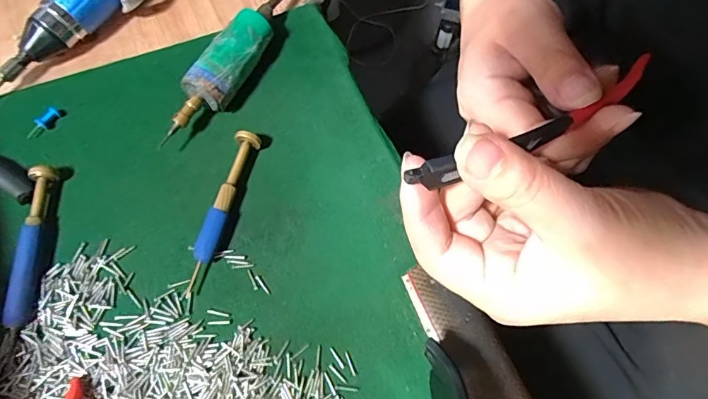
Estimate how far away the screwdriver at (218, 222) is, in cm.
25.5
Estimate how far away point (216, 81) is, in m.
0.267
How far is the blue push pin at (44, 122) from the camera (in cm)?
27.5
